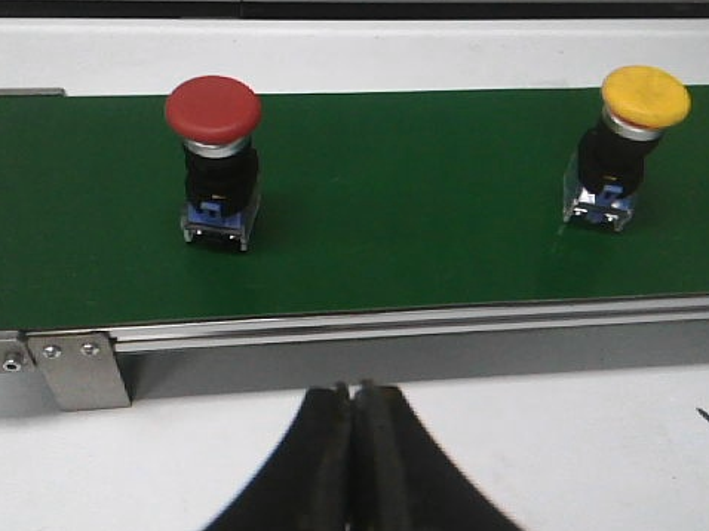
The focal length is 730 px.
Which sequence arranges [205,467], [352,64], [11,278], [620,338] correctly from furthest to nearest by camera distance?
[352,64]
[620,338]
[205,467]
[11,278]

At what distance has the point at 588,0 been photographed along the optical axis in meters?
0.59

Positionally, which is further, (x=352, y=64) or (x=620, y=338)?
(x=352, y=64)

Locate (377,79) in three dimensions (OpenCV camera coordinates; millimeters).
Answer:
(17, -135, 529)

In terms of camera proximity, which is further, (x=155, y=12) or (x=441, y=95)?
(x=155, y=12)

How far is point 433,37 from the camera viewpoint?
1.846 ft

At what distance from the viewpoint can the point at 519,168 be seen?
1.268 feet

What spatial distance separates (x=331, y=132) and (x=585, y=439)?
0.680ft

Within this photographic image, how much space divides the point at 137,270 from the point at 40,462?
104 mm

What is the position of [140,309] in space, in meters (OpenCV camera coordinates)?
(-0.093, 0.019, 0.316)

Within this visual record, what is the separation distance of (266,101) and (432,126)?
0.306ft

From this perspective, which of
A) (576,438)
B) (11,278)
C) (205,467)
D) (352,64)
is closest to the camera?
(11,278)

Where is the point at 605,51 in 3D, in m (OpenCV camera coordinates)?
(0.195, -0.166, 0.569)

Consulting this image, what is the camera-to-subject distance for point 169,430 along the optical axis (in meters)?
0.36

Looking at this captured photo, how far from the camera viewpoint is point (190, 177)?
1.022 ft

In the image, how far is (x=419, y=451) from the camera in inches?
3.70

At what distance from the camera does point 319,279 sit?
13.12 inches

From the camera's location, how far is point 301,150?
0.38m

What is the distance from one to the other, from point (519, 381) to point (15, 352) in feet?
0.81

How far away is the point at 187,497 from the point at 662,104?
27.3cm

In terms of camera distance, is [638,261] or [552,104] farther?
[552,104]

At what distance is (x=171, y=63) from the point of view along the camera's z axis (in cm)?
52.1
